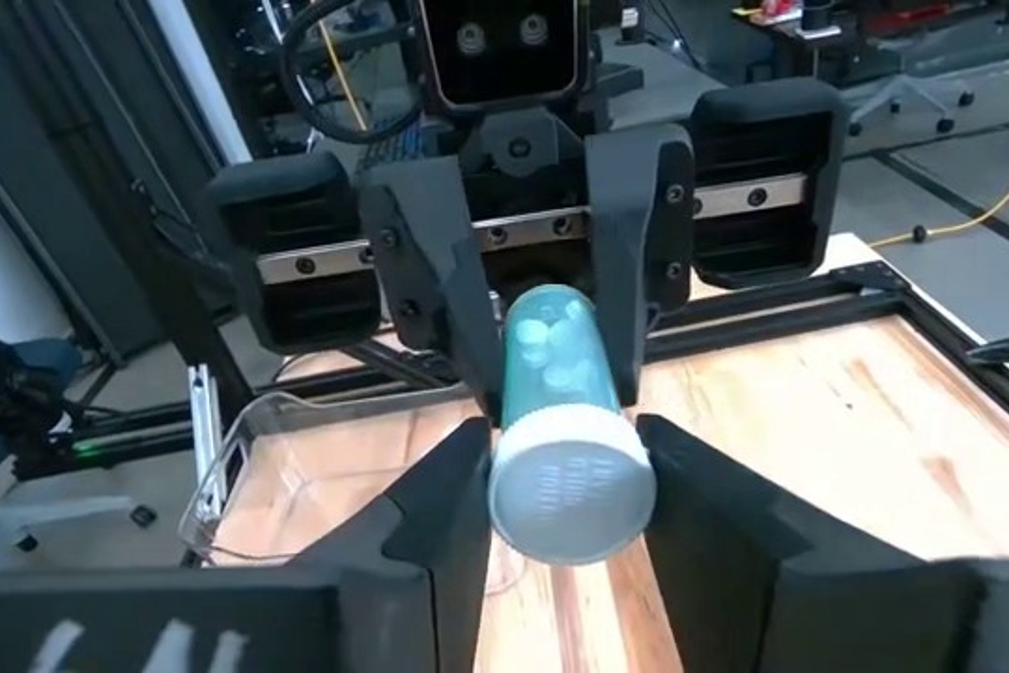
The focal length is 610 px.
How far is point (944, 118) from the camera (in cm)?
307.2
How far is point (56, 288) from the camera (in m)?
2.532
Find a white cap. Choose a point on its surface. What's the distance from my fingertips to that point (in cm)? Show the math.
Where the fingertips would meet: pixel (572, 438), depth: about 10.9 cm
White cap: pixel (572, 473), depth: about 9.1 cm
Forward = object depth - fingertip depth = 9.1 - 10.9 = -1.8 cm
Right of the fingertips: about -0.2 cm
Down from the fingertips: about 0.2 cm
Distance = sqrt(forward^2 + right^2 + down^2) = sqrt((-1.8)^2 + (-0.2)^2 + 0.2^2) = 1.8 cm
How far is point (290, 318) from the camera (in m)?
0.194
